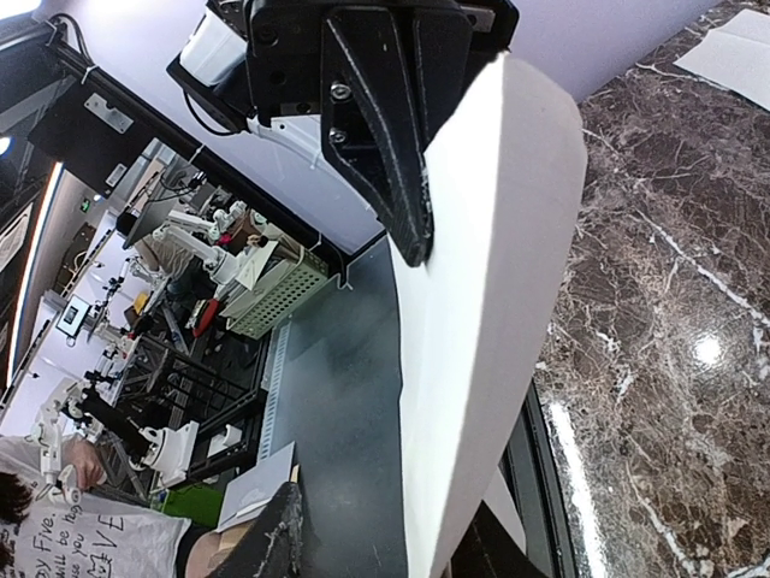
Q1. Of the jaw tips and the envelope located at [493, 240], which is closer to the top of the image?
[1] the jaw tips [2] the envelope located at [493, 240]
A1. [2] the envelope located at [493, 240]

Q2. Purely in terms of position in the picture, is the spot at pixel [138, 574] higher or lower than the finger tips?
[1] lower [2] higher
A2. [1] lower

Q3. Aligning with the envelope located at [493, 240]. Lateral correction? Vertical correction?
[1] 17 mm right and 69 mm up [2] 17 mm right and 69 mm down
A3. [1] 17 mm right and 69 mm up

